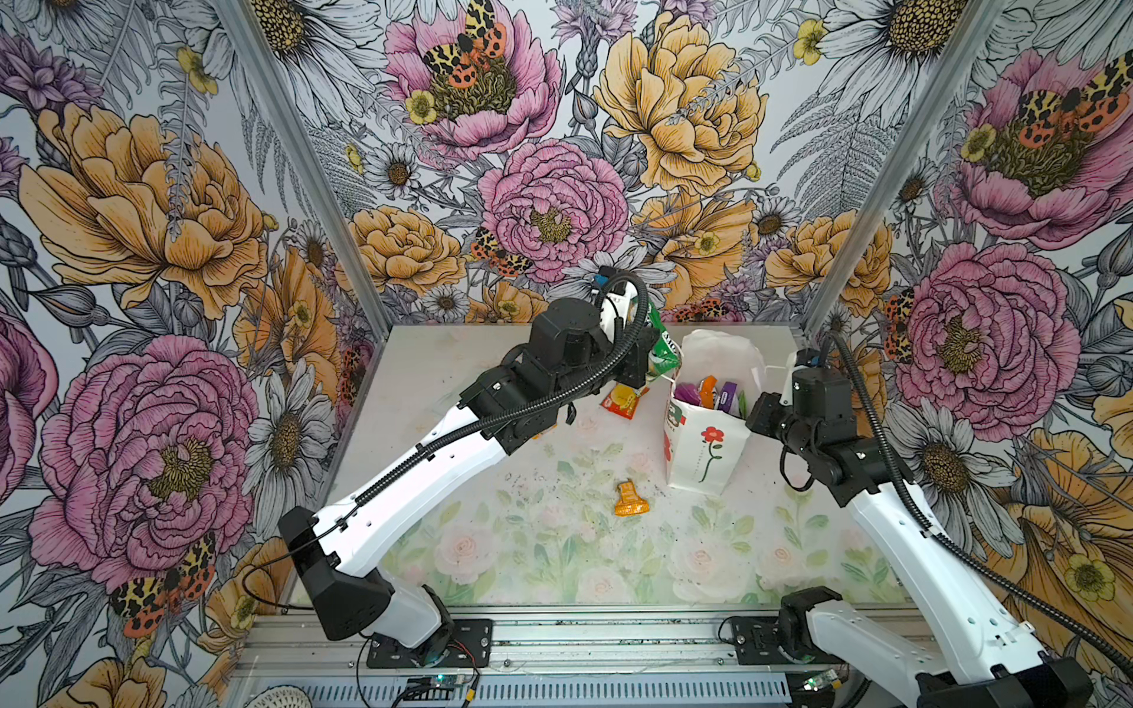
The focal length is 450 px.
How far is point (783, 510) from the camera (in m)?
0.913
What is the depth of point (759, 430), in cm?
69.1
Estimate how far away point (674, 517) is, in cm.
90.1
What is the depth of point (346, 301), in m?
1.076
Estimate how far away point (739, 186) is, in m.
0.965
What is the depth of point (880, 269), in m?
1.002
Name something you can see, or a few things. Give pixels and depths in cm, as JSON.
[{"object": "small orange snack packet", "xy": [629, 504], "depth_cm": 89.9}]
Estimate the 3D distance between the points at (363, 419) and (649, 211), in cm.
81.0
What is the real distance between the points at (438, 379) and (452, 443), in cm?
71.9
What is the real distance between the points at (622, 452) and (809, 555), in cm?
40.9
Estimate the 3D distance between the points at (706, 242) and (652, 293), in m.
0.193
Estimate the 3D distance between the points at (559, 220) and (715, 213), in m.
0.355
